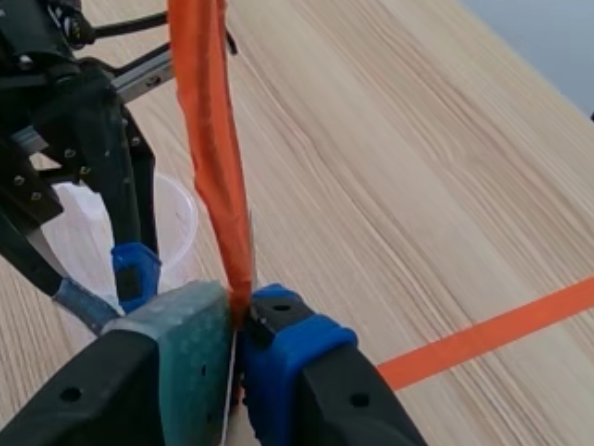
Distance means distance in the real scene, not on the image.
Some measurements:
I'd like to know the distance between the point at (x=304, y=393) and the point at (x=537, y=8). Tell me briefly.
Just about 81.1 centimetres.
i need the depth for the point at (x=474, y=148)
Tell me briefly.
Somewhere near 55.6 centimetres.
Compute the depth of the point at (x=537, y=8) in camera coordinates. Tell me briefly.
81.8 centimetres from the camera.
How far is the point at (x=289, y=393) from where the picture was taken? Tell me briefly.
About 10.0 centimetres.
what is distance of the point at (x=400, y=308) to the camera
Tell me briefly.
About 45.7 centimetres from the camera.
